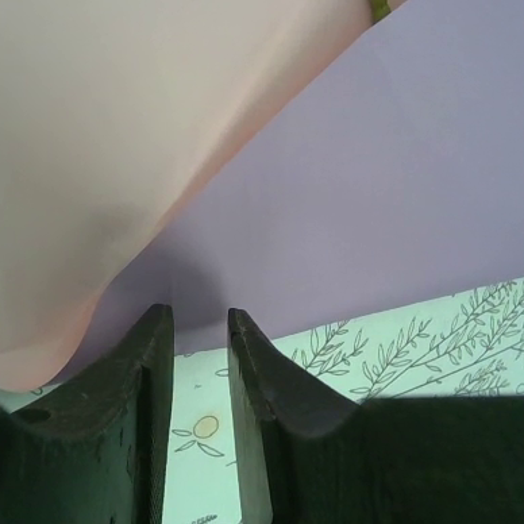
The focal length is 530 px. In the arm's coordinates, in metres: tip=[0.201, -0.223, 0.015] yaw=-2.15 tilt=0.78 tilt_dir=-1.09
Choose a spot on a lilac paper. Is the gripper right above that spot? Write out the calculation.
Lilac paper: at (455, 157)
Going straight down, the gripper lands at: (189, 310)
Error right in the picture ≈ 0.099 m
Error up in the picture ≈ 0.042 m
Picture right, in the arm's axes = (cos(yaw), sin(yaw)) = (cos(-2.15), sin(-2.15)) = (-0.547, -0.837)
Picture up, in the arm's axes = (-sin(yaw), cos(yaw)) = (0.837, -0.547)
Move = error right × picture right + error up × picture up = 0.099 × (-0.547, -0.837) + 0.042 × (0.837, -0.547) = (-0.019, -0.106) m
Target = tip + move = (0.201, -0.223) + (-0.019, -0.106) = (0.182, -0.329) m
Distance to move = √((-0.019)² + (-0.106)²) = 0.108 m
Lined up (within 0.02 m)? 0.108 ≥ 0.02, so no
